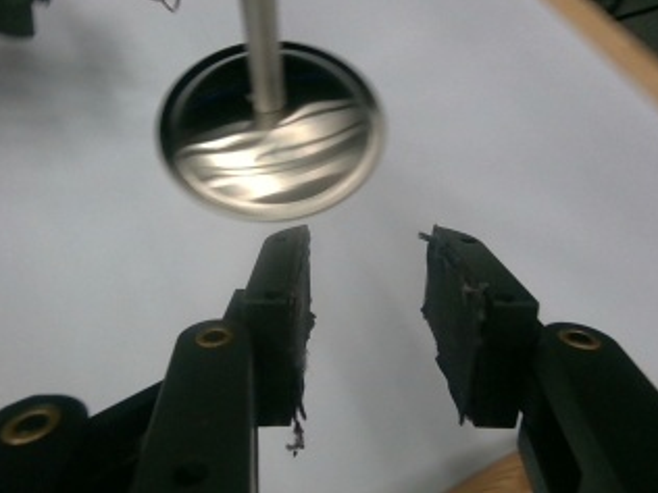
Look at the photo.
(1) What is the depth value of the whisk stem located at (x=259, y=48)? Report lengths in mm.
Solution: ~232 mm
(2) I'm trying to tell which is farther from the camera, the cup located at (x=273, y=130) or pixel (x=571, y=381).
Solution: The cup located at (x=273, y=130)
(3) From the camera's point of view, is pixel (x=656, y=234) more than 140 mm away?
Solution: Yes
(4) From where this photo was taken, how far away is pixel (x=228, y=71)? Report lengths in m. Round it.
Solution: ~0.31 m
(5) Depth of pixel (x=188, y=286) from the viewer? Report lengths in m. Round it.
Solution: ~0.25 m
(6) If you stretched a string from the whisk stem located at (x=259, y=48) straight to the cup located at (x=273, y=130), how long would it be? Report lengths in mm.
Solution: ~63 mm
